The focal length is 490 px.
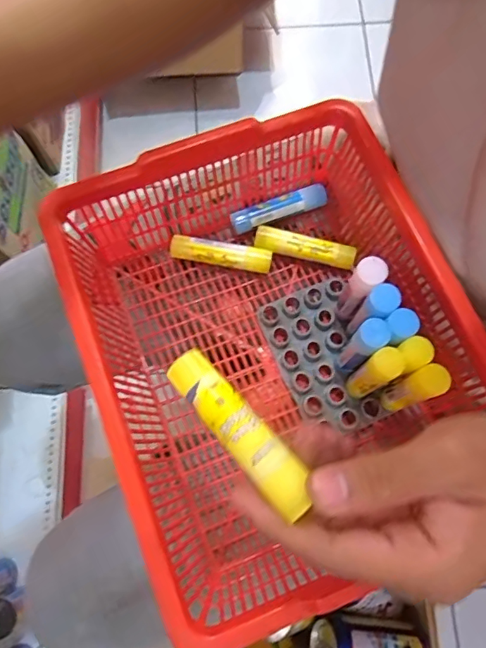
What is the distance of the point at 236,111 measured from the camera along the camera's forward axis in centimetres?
111.5

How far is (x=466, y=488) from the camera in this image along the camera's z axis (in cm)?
17.9

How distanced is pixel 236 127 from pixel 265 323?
0.142 meters

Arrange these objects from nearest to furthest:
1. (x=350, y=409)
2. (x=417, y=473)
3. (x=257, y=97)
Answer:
(x=417, y=473)
(x=350, y=409)
(x=257, y=97)

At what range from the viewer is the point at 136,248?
0.396 metres

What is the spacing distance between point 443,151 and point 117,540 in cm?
34.3

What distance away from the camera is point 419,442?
18.8 cm

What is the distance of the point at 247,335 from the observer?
0.383 m

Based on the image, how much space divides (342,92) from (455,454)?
1231mm

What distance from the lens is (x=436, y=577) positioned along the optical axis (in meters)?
0.171

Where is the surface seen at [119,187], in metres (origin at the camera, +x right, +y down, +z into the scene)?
(-0.084, -0.093, 0.332)

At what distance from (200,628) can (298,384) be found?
170mm

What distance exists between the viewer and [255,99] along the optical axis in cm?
112.7

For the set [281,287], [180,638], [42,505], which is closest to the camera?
[180,638]

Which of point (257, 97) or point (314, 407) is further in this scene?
point (257, 97)

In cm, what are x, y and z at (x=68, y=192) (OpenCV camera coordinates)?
(-11.6, -8.8, 32.3)

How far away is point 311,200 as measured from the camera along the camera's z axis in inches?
15.66

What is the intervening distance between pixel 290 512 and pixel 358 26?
4.108 ft

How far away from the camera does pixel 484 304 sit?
334 mm

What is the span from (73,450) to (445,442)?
67.8cm

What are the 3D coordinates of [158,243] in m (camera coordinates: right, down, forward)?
(-0.069, -0.066, 0.398)

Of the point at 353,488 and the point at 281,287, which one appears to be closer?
the point at 353,488

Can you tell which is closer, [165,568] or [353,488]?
[353,488]
